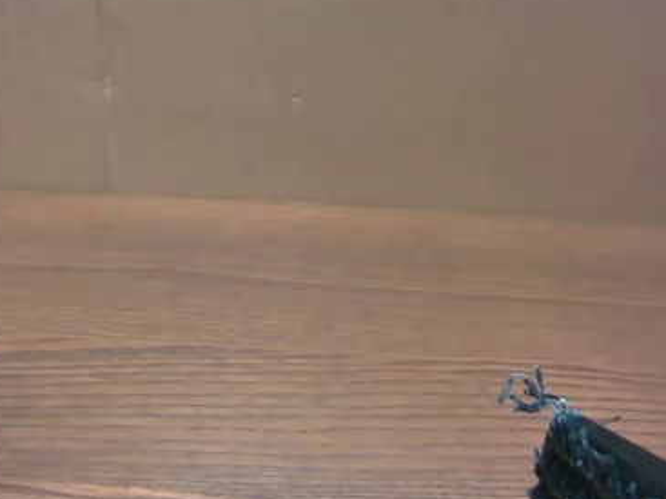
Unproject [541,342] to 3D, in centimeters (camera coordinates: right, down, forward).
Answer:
(14.8, 6.6, 44.9)

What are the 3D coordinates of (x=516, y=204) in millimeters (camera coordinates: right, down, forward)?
(193, -49, 657)

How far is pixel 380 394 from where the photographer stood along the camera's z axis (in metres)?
0.379

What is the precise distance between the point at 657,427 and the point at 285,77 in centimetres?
41.3

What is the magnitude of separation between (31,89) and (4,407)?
36.0 cm

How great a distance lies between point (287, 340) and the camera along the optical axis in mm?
418

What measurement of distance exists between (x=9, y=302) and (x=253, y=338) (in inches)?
7.39

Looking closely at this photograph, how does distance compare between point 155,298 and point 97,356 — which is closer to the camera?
point 97,356

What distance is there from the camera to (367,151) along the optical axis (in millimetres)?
616

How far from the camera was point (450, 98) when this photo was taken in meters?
0.598

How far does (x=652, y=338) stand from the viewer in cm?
47.1

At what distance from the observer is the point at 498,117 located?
610 millimetres

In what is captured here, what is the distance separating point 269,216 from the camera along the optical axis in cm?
59.2

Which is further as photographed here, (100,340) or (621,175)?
(621,175)

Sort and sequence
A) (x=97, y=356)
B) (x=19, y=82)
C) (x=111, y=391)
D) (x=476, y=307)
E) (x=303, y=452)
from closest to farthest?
(x=303, y=452), (x=111, y=391), (x=97, y=356), (x=476, y=307), (x=19, y=82)

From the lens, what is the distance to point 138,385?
14.09 inches

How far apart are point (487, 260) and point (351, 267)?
12.8 cm

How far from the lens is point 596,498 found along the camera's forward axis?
0.289ft

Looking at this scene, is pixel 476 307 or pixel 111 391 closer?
pixel 111 391

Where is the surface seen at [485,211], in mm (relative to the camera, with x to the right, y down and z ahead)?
(161, -42, 657)

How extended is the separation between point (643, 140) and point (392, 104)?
259 millimetres

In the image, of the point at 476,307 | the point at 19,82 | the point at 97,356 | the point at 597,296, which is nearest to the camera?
the point at 97,356

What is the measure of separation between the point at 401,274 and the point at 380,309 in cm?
6.3
